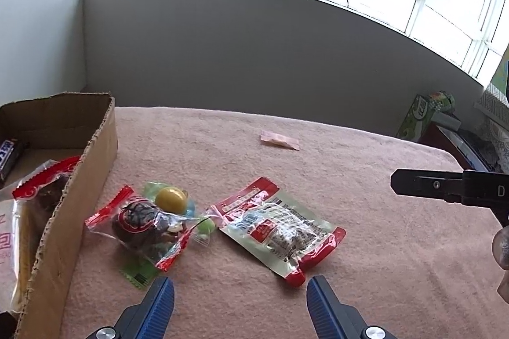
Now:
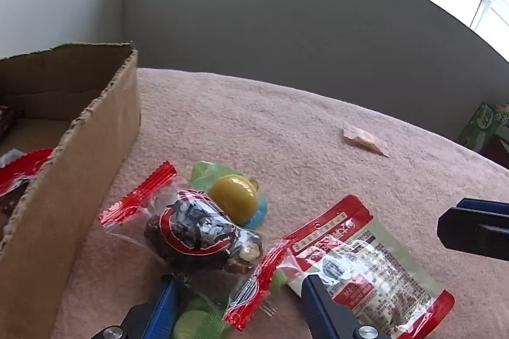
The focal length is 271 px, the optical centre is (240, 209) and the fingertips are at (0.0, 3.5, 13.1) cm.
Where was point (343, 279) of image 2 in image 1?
[256, 223]
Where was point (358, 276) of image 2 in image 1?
[267, 221]
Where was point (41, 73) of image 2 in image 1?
[43, 114]
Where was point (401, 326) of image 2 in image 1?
[304, 251]
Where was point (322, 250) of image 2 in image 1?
[242, 210]
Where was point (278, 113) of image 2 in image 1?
[212, 130]
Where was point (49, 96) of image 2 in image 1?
[50, 131]
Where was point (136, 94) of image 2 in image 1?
[114, 127]
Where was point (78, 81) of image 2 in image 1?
[73, 119]
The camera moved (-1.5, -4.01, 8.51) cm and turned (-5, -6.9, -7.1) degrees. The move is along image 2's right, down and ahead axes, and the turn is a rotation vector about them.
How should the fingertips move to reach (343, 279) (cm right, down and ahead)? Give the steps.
In image 1: (256, 223)
Lens distortion: small
With the camera's turn undone = (256, 223) rotated by (5, 6.9, 7.1) degrees = (289, 203)
Disparity in y = 203 - 279 = -76 px
Pixels from centre = 203 - 209 = -6 px
Depth = (focal length · move down - pixels from centre · move ahead) / disparity = (271 · (-4.01) - (-6) · 8.51) / (-76) = (-1086.71 - (-51.06)) / (-76) = -1035.65 / (-76) = 13.6 cm
Right of the camera ≈ 5.6 cm
Down from the camera ≈ 3.8 cm
From the fingertips = (right, down, depth) - fingertips = (5.6, 3.8, 13.6) - (0.0, 3.5, 13.1) = (5.6, 0.3, 0.5) cm
Is that point where the fingertips would close? no
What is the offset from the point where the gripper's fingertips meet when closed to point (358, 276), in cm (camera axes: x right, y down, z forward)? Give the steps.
In image 1: (267, 221)
Lens distortion: too large to triangulate
Depth by eye ≈ 12.8 cm
Right of the camera ≈ 6.1 cm
Down from the camera ≈ 3.5 cm
From the fingertips = (right, down, depth) - fingertips = (6.1, 3.5, 12.8) - (0.0, 3.5, 13.1) = (6.1, 0.0, -0.3) cm
Is that point where the fingertips would close? no
